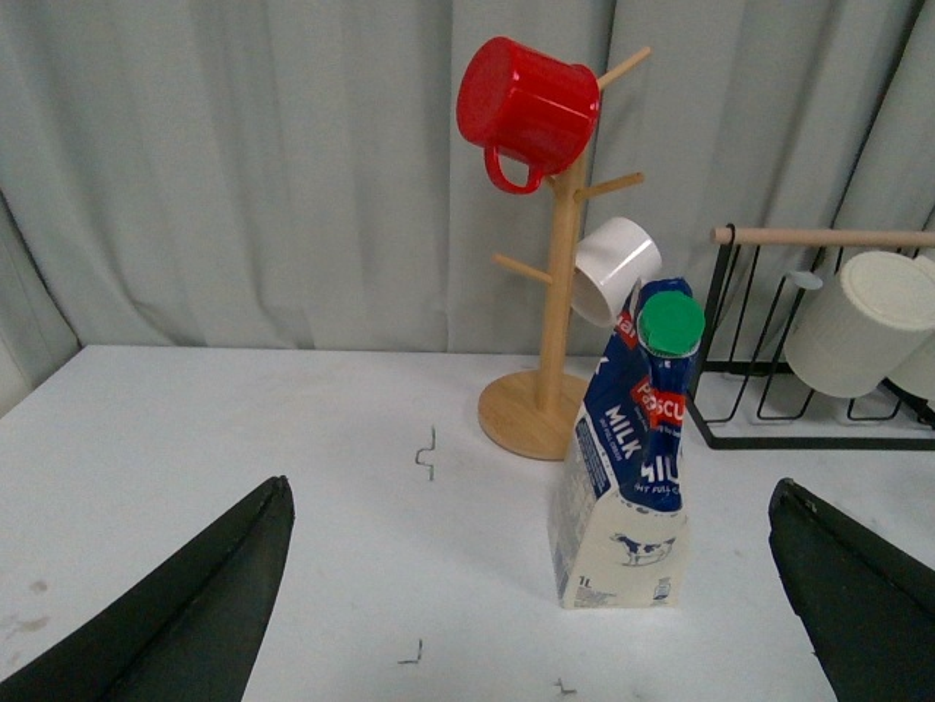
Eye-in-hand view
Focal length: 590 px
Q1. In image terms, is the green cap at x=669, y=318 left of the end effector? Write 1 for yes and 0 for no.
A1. 0

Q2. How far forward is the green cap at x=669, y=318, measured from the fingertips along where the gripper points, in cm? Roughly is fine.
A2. 18 cm

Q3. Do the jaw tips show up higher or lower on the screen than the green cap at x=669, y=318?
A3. Lower

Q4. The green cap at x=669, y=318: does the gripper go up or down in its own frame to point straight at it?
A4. Down

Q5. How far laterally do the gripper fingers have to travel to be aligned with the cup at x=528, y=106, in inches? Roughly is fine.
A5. Right 1 in

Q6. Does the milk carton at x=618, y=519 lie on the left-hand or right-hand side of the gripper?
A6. Right

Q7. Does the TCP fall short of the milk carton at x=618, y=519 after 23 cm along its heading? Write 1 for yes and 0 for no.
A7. 0

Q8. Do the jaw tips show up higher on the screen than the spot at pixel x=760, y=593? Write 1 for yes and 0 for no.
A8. 1

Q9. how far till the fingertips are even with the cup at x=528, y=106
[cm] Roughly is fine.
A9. 31 cm

